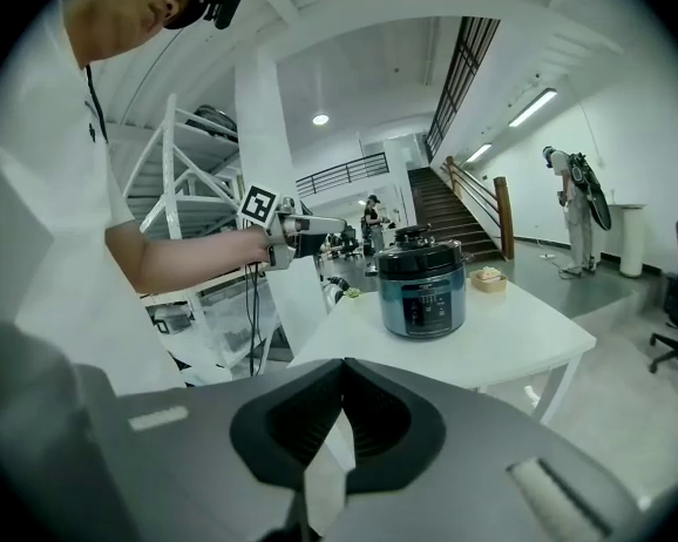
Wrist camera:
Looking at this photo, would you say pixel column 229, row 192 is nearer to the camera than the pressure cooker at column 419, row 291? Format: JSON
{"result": false}
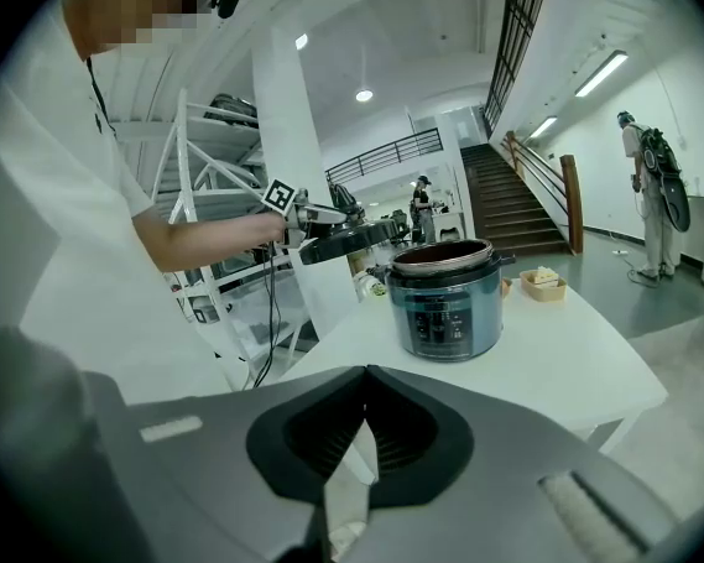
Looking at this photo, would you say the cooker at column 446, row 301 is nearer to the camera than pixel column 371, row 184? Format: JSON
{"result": true}
